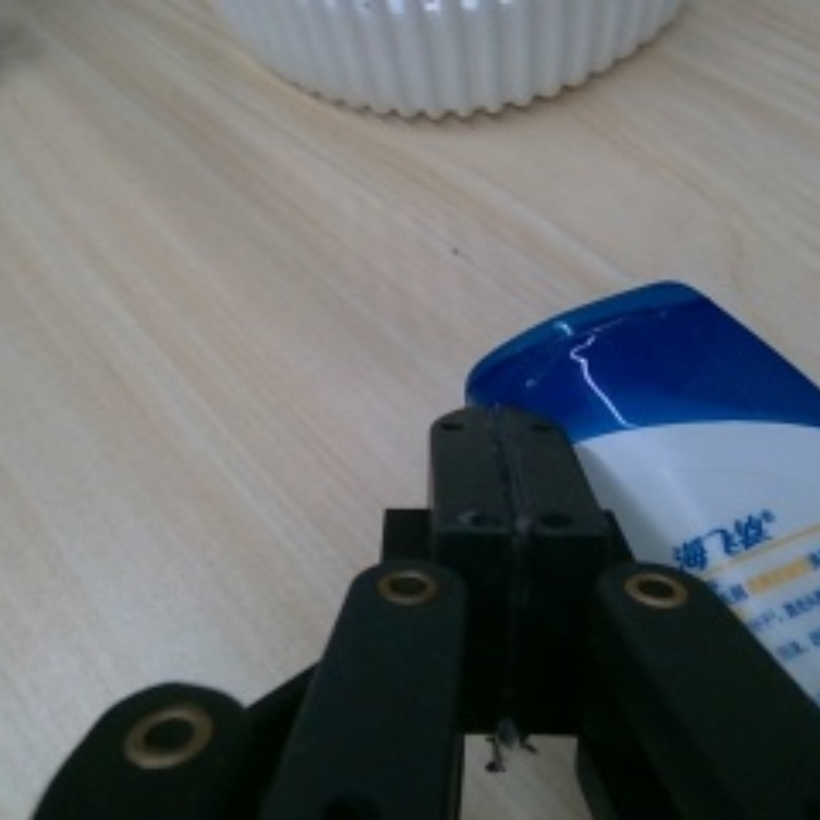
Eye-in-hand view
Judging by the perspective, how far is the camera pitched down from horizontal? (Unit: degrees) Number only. 60
